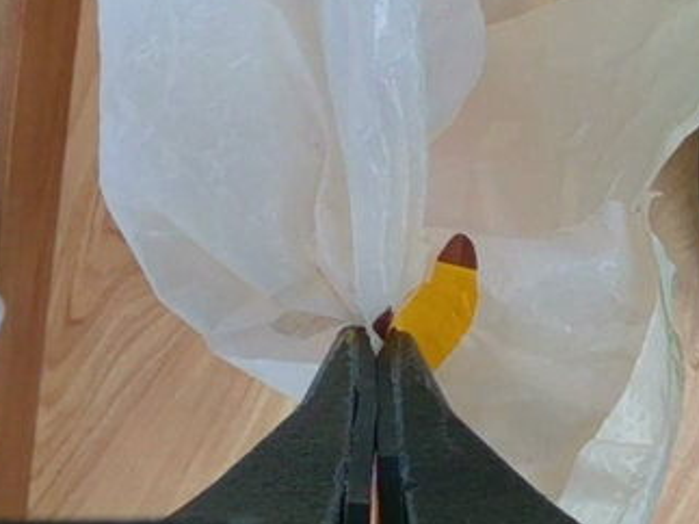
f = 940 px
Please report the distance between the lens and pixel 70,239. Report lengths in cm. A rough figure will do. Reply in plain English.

The distance between the lens and pixel 70,239 is 37 cm.

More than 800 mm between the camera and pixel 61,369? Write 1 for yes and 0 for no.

0

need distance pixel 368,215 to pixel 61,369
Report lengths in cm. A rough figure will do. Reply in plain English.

From pixel 368,215 to pixel 61,369 it is 27 cm.

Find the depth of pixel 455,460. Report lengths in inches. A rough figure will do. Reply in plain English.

The depth of pixel 455,460 is 4 in.

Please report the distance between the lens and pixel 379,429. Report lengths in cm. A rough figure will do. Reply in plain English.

Pixel 379,429 sits 11 cm from the camera.

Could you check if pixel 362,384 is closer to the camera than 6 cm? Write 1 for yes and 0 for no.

0

